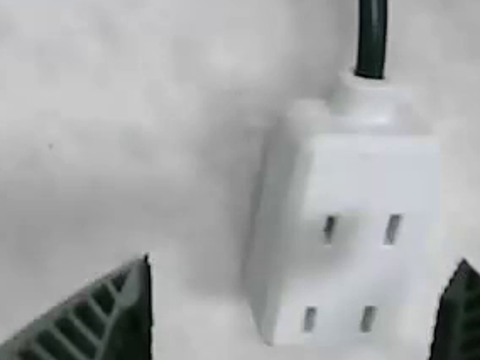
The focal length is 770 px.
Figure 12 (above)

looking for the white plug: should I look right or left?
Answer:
Right.
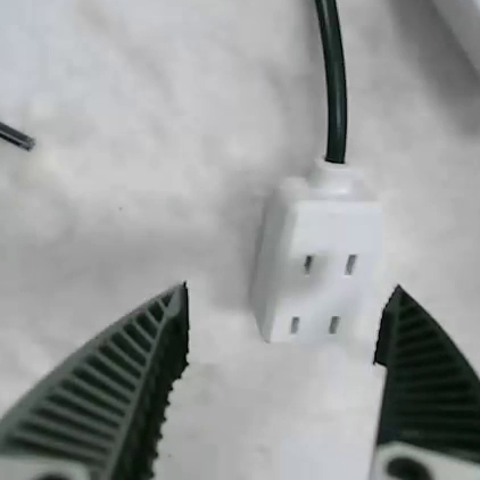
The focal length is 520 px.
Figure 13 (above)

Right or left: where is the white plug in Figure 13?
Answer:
Right.
